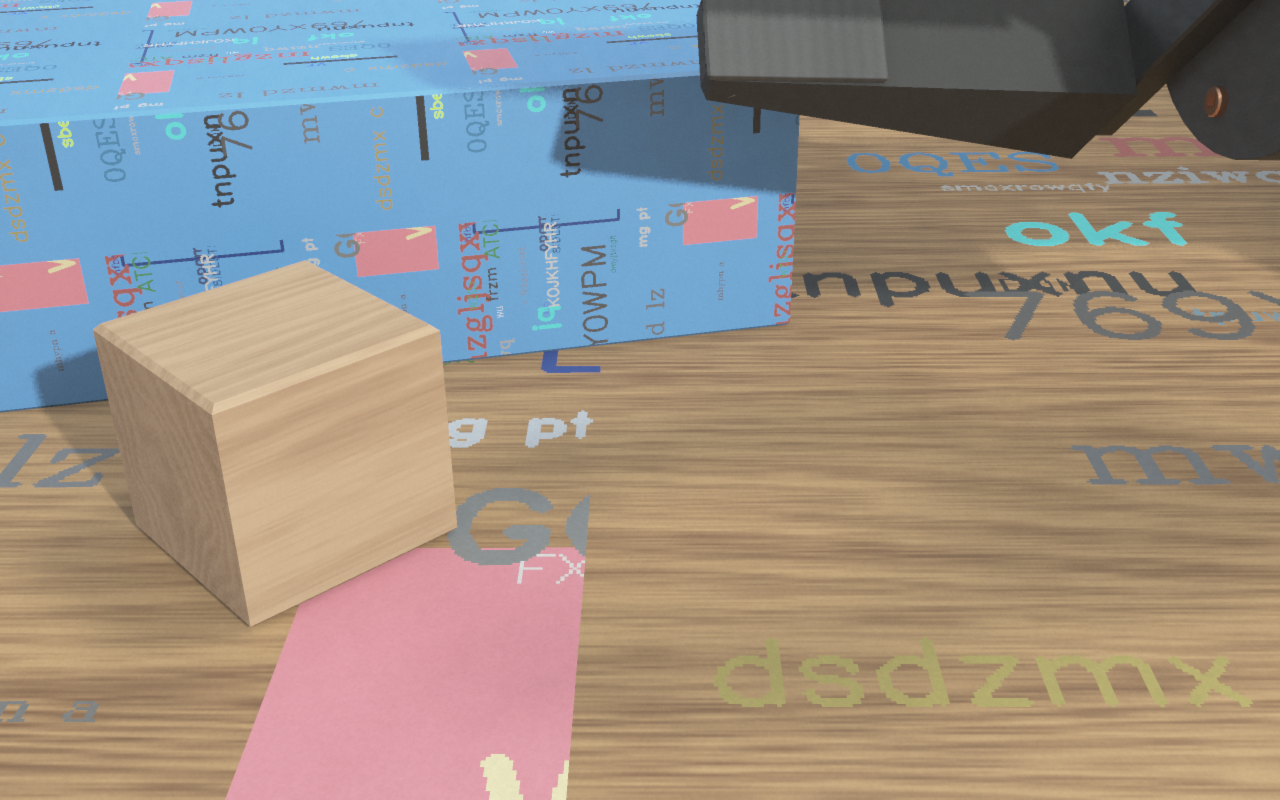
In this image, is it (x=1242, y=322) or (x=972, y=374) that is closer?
(x=972, y=374)

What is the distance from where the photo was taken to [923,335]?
11.95 inches

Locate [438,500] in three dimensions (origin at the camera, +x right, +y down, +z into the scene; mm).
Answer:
(-34, 17, 230)

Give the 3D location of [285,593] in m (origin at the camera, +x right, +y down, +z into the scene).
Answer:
(-0.056, 0.031, 0.214)

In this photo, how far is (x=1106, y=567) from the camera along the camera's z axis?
0.738 feet

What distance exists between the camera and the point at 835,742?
189 millimetres

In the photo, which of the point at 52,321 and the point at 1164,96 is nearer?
the point at 52,321

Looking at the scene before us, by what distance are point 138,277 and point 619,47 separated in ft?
0.365

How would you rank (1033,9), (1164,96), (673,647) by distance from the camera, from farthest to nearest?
(1164,96) → (1033,9) → (673,647)

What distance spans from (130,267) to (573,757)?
14.3 centimetres

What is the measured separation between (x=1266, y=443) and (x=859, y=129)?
0.209 m

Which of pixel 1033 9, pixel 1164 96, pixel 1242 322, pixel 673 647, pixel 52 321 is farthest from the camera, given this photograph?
pixel 1164 96

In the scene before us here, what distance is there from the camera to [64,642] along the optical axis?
0.690 feet

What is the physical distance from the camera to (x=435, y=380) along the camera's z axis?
220mm

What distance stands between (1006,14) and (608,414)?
106 millimetres

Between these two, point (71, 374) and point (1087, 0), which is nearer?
point (1087, 0)

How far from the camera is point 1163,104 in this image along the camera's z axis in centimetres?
46.0

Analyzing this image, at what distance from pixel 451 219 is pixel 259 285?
56 mm

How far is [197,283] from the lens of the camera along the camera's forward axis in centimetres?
27.2

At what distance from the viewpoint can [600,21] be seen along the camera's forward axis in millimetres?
316

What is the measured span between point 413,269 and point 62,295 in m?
0.069

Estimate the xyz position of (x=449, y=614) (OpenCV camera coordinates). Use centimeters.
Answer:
(-3.0, 3.4, 21.6)

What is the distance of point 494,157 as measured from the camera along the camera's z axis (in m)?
0.274
